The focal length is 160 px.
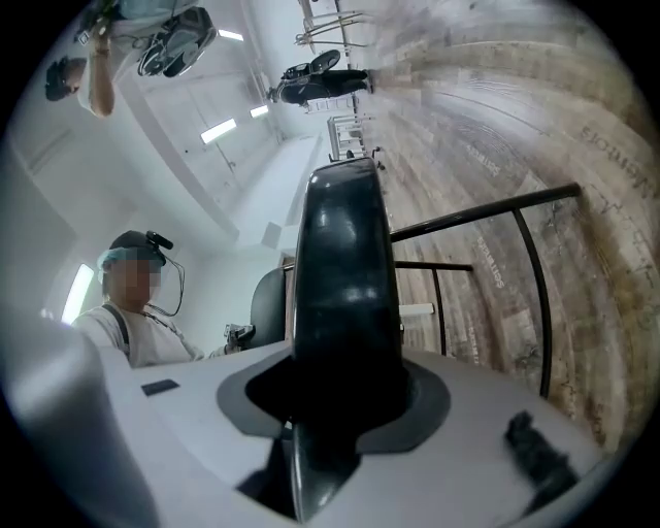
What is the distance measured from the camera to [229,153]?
2.838 meters

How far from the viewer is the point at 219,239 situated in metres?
1.943

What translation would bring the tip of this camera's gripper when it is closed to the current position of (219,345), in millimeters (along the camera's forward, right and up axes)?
(1358, -1345, -933)

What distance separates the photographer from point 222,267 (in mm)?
2093

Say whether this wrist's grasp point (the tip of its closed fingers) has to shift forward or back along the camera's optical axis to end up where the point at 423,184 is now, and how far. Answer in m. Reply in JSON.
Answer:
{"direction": "forward", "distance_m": 0.658}

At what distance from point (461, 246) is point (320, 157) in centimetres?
439.5

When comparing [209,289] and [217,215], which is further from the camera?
[209,289]

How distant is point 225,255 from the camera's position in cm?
222.1

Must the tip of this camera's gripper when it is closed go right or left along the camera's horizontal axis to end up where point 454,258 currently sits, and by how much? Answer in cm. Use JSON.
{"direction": "right", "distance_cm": 51.5}

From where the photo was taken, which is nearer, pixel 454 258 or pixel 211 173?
pixel 454 258

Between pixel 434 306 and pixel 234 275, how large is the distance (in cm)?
228.5

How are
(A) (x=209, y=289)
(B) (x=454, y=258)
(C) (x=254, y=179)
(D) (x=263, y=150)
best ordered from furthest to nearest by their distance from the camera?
1. (D) (x=263, y=150)
2. (C) (x=254, y=179)
3. (A) (x=209, y=289)
4. (B) (x=454, y=258)

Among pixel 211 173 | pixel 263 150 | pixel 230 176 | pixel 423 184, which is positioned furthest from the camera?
pixel 263 150

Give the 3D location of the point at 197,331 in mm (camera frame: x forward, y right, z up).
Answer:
(1601, -1838, -931)

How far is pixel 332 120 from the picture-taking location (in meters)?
2.223

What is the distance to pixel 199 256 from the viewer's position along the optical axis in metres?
2.256

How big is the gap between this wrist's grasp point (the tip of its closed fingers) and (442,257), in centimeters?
76.6

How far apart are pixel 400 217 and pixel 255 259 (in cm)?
189.1

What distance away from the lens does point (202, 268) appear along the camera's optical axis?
218.8 cm

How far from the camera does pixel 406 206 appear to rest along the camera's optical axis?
44.17 inches

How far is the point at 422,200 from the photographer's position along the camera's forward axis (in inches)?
32.30

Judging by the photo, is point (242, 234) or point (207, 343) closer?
point (207, 343)

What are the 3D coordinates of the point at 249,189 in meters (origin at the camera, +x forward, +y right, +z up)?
(3.281, -2.039, 1.776)

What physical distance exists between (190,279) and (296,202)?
7.508 ft

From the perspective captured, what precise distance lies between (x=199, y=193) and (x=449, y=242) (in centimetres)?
234.8

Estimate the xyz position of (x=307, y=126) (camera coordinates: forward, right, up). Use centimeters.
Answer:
(450.8, -92.8, 492.5)

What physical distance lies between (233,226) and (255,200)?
1200 millimetres
